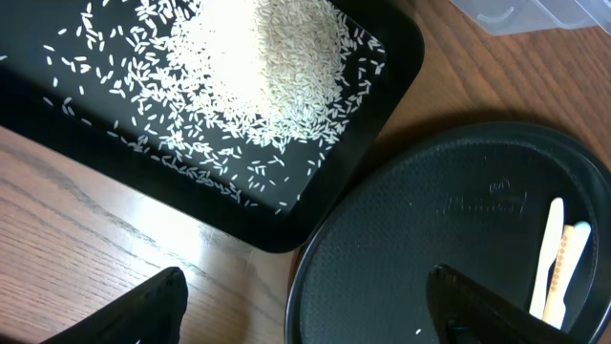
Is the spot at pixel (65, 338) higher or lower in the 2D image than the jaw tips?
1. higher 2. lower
2. lower
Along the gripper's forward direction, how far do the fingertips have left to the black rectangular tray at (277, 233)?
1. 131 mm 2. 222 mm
1. 131 mm
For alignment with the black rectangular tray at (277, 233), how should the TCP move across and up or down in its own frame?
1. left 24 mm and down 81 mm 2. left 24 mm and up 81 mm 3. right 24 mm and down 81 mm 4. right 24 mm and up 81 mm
1. left 24 mm and down 81 mm
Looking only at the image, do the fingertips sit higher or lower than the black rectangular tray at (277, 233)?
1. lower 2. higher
1. lower
